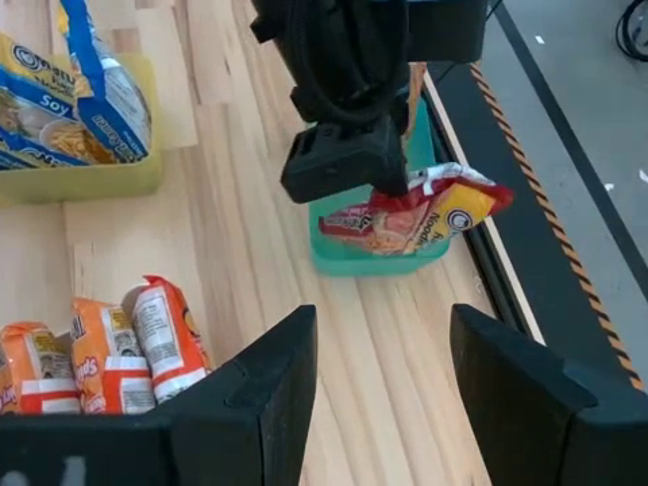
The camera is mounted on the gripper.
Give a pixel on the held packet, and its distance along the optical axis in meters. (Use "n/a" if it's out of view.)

(x=427, y=216), 0.324 m

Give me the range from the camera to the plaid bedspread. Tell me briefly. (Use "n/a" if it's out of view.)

n/a

